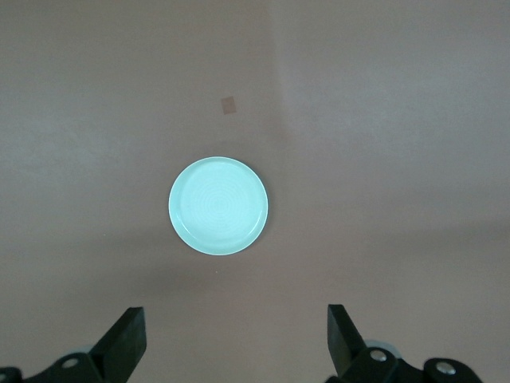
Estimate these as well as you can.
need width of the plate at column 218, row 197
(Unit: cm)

It measures about 18.6 cm.

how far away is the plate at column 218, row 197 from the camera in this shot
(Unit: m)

Estimated at 0.585 m.

